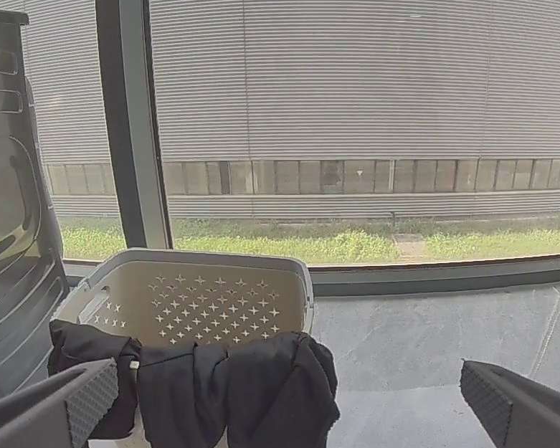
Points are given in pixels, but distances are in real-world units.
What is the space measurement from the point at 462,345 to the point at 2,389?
1.068m

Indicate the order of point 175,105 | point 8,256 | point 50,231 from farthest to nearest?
1. point 175,105
2. point 50,231
3. point 8,256

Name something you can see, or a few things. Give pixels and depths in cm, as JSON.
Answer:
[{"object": "basket", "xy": [201, 297], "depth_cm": 72.0}, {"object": "clothes", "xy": [219, 396], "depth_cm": 44.9}]

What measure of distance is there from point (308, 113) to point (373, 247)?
0.462m

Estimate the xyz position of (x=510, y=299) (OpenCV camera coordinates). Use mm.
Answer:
(717, 250, 1055)

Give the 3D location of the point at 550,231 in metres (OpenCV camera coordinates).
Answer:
(0.928, 0.048, 1.119)

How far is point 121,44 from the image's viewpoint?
776 mm

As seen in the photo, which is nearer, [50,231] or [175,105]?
[50,231]

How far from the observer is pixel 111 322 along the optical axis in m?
0.654

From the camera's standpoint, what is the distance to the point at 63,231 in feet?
3.763

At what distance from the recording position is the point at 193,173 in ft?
3.490

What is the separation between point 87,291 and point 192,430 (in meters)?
0.304

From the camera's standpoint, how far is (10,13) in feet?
1.976

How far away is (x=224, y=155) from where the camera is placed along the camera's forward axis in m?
1.037

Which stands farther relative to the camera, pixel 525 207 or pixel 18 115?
pixel 525 207

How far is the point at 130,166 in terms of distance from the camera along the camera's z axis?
2.970ft

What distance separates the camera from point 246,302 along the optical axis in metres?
0.708

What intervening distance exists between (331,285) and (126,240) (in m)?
0.610
